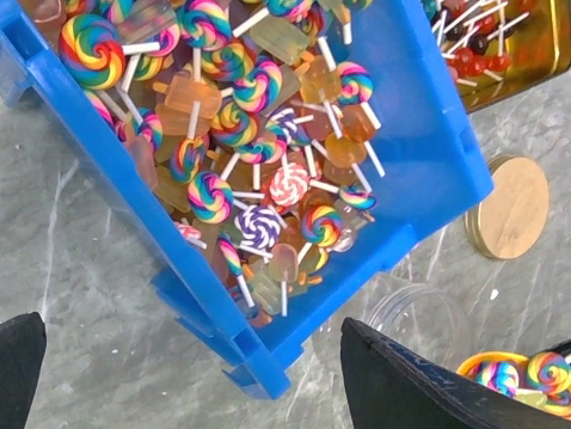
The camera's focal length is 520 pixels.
Distance from the fingertips to the round wooden lid: 36 cm.
To center on the blue bin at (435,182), the arm must translate right.
